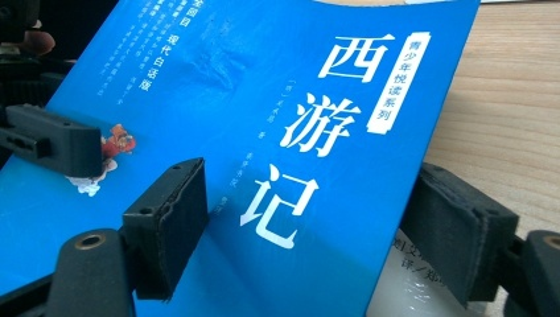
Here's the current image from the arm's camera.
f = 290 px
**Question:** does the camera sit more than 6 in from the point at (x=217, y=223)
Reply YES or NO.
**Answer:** NO

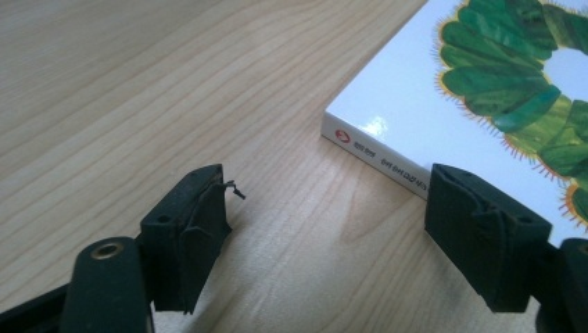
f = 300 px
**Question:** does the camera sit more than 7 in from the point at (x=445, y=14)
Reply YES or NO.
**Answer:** NO

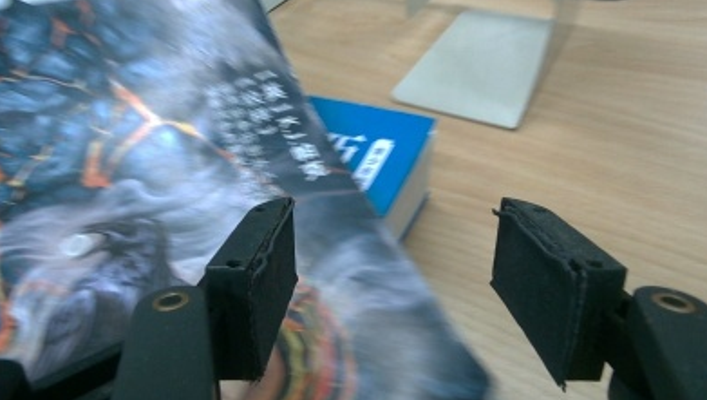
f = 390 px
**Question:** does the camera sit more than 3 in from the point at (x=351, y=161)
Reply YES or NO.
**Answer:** YES

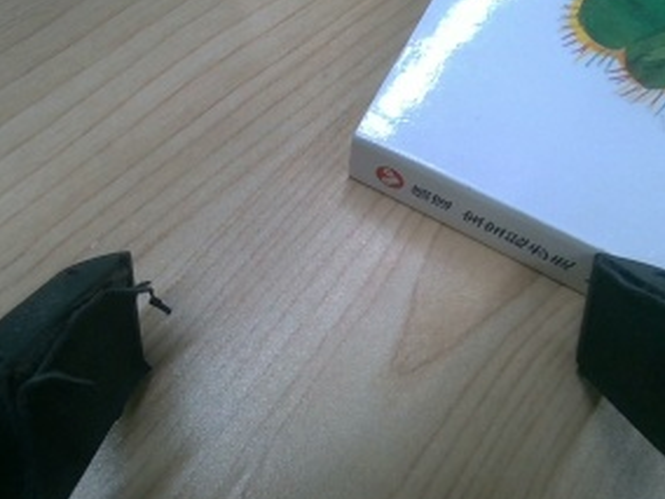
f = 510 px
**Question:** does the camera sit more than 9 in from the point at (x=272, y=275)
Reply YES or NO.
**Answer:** NO

